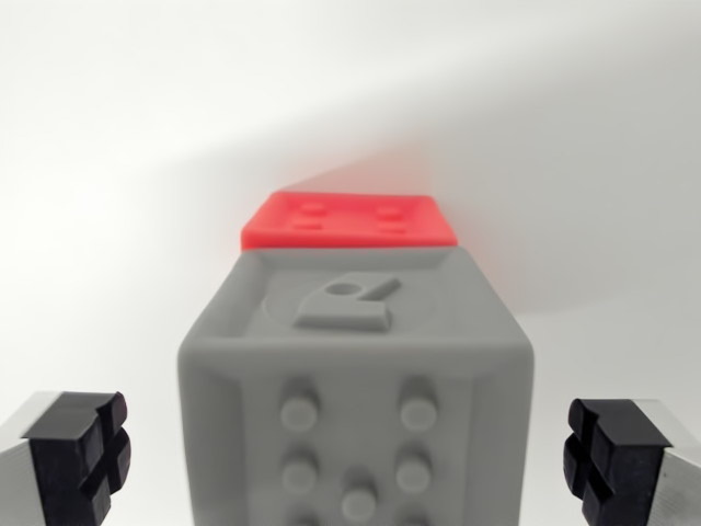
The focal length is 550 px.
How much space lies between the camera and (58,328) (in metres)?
0.198

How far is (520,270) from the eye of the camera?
19.1cm

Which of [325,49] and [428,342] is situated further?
[325,49]

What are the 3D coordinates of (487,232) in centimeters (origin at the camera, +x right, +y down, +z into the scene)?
(4.4, -1.1, 18.8)

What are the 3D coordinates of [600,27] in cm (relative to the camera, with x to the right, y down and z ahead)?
(7.3, -7.2, 16.9)

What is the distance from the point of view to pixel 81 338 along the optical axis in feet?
0.652

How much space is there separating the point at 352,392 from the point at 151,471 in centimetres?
16.1

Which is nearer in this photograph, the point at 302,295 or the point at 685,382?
the point at 302,295

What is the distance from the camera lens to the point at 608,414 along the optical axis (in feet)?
0.331

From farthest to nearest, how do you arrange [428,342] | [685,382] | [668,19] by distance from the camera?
1. [685,382]
2. [668,19]
3. [428,342]

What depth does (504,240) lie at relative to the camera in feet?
0.618

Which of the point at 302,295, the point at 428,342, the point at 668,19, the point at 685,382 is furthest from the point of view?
the point at 685,382

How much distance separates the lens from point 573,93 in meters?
0.175

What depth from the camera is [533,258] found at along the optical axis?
0.624ft

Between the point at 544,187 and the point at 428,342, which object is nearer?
the point at 428,342

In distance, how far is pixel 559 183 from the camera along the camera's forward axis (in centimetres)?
18.3

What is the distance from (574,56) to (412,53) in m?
0.050

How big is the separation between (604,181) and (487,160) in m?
0.039

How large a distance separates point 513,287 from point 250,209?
0.309 feet

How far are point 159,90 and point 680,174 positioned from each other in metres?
0.169

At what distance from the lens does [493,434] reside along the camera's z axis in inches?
3.52

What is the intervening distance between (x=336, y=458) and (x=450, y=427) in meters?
0.019

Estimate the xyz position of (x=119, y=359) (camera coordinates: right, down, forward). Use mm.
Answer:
(-86, 34, 201)
